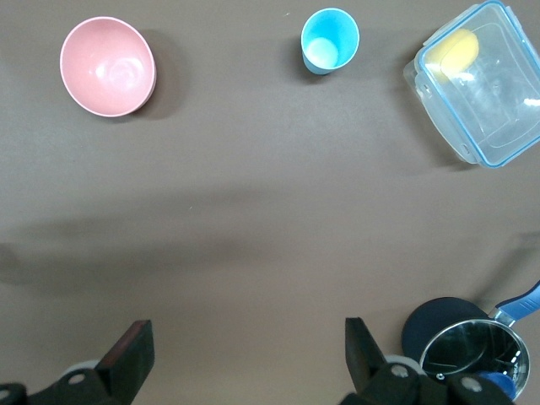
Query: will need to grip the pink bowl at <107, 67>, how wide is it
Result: Something like 13.1 cm.
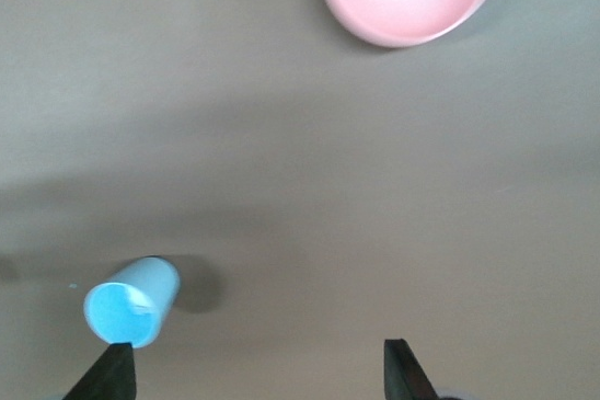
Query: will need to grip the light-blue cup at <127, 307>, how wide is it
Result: Something like 10.1 cm.
